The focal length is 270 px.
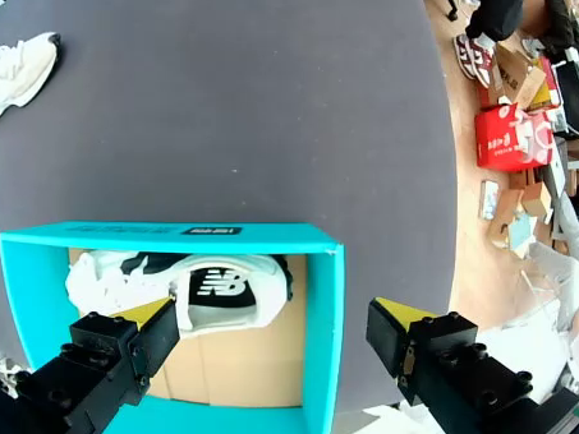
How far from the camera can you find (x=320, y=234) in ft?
0.829

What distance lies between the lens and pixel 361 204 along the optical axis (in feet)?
1.131

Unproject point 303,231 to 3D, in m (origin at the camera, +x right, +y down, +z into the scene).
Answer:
(0.014, 0.014, 0.263)

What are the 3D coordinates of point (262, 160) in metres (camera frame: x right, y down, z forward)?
(-0.033, -0.070, 0.329)

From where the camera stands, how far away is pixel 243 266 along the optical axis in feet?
0.796

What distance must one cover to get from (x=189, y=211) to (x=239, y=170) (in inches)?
3.23

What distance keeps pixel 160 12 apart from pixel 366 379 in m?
0.672

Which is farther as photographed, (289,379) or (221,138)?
(289,379)

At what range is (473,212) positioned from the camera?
117.9 cm

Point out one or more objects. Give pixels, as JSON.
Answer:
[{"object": "shoe", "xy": [3, 79]}]

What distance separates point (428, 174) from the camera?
0.352 metres

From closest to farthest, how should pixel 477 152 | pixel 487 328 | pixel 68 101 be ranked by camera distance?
pixel 68 101
pixel 477 152
pixel 487 328

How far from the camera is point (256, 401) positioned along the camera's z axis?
0.347 metres

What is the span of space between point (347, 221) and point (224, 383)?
0.297m

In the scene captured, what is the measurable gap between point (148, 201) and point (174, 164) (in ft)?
0.197

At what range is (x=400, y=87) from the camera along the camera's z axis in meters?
0.338

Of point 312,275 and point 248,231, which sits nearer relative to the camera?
point 248,231

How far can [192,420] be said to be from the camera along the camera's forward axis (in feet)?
0.983
